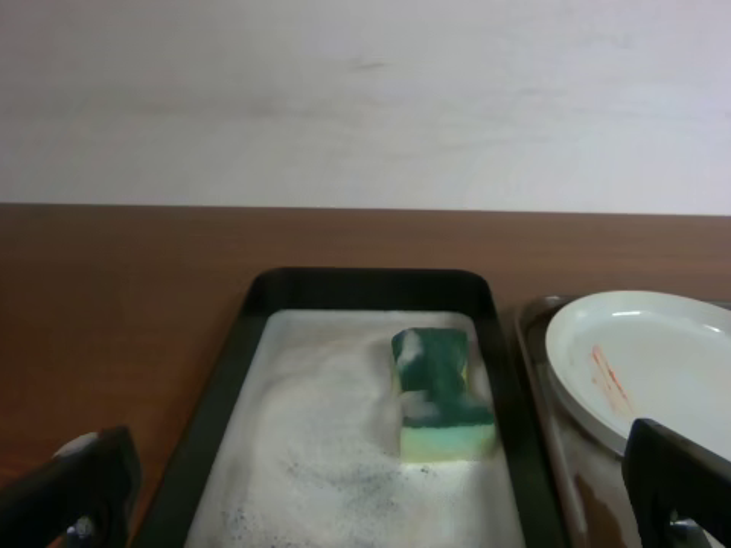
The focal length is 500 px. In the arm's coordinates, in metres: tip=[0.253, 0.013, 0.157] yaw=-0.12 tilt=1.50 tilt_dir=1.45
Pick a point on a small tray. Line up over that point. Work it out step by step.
Small tray: pixel (599, 516)
Where the gripper would land: below the image
Gap right in the image ~ 0.118 m
Gap up in the image ~ 0.099 m
Image right, in the arm's axes = (cos(yaw), sin(yaw)) = (cos(-0.12), sin(-0.12)) = (0.993, -0.120)
Image up, in the arm's axes = (-sin(yaw), cos(yaw)) = (0.120, 0.993)
Move = gap right * image right + gap up * image up = 0.118 * (0.993, -0.120) + 0.099 * (0.120, 0.993) = (0.129, 0.084) m
Goal = tip + move = (0.253, 0.013) + (0.129, 0.084) = (0.382, 0.097) m
Distance to move = sqrt(0.129**2 + 0.084**2) = 0.154 m
Already lined up (within 0.02 m)? 0.154 >= 0.02, so no
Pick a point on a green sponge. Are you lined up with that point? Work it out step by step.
Green sponge: pixel (446, 420)
Where the gripper would land: below the image
Gap right in the image ~ 0.038 m
Gap up in the image ~ 0.138 m
Image right, in the arm's axes = (cos(yaw), sin(yaw)) = (cos(-0.12), sin(-0.12)) = (0.993, -0.120)
Image up, in the arm's axes = (-sin(yaw), cos(yaw)) = (0.120, 0.993)
Move = gap right * image right + gap up * image up = 0.038 * (0.993, -0.120) + 0.138 * (0.120, 0.993) = (0.054, 0.132) m
Goal = tip + move = (0.253, 0.013) + (0.054, 0.132) = (0.307, 0.145) m
Distance to move = sqrt(0.054**2 + 0.132**2) = 0.143 m
Lined up (within 0.02 m)? 0.143 >= 0.02, so no
